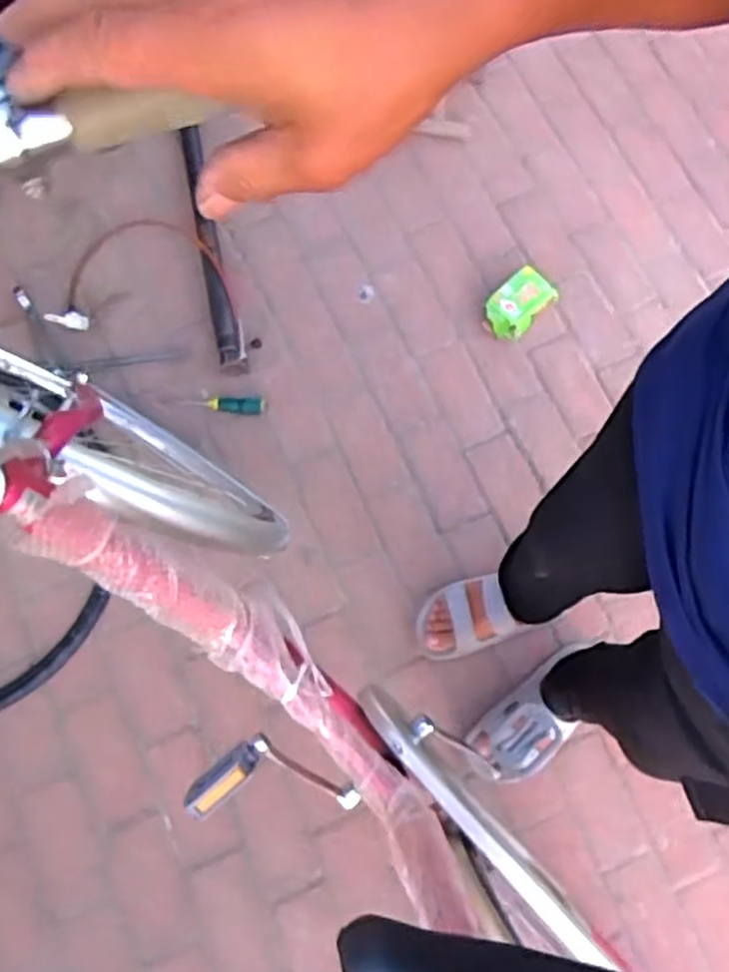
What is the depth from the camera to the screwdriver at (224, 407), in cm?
128.7
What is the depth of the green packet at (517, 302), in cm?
137.8
